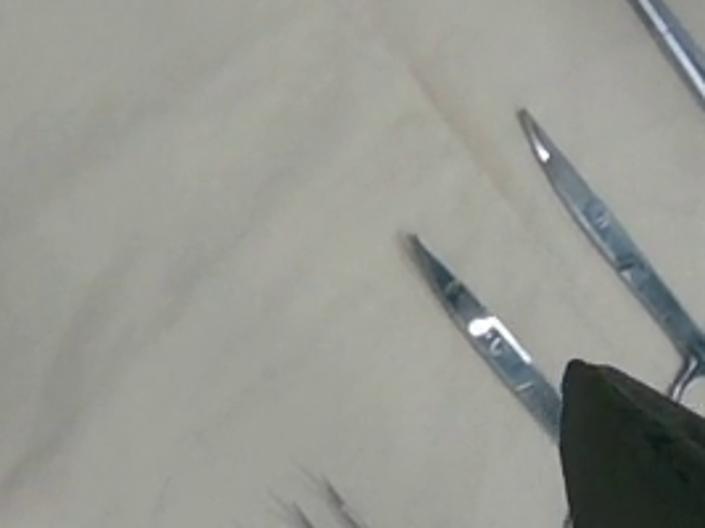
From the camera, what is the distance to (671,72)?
38.7 cm

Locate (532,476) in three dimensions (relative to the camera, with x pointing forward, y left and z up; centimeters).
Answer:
(36.6, -5.6, -6.7)

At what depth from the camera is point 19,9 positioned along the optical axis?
290 millimetres

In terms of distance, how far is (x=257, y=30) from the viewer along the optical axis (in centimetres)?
32.0

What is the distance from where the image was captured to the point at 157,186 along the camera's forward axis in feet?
1.011

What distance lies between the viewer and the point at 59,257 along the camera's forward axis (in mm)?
297

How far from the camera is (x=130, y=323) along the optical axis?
306 mm

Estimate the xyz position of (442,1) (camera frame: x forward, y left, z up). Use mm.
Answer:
(347, -27, 80)

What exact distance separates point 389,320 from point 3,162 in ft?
0.398

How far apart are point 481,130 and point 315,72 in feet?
0.191

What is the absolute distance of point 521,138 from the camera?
0.361 m

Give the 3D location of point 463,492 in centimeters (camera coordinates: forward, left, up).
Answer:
(35.5, -3.3, -7.0)

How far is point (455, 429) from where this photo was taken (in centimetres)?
35.3

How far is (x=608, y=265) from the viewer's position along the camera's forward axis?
377mm

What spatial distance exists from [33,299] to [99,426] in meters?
0.039
